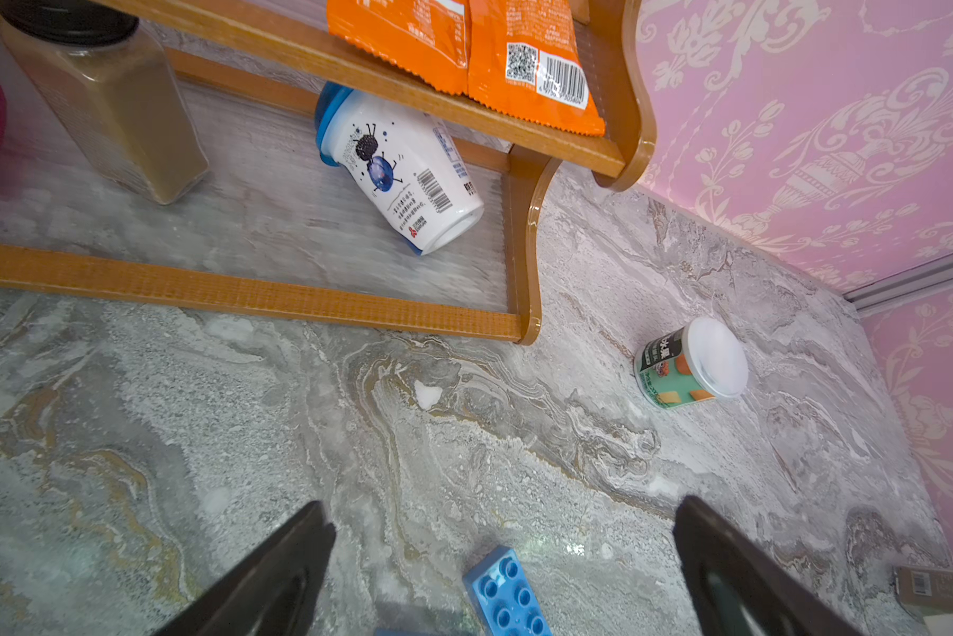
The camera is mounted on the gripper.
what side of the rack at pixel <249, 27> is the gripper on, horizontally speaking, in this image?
right
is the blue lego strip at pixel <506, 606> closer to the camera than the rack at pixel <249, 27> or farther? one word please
farther
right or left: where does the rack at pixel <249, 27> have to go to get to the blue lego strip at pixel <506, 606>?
right
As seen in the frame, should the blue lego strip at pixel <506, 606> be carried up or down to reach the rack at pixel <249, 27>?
up
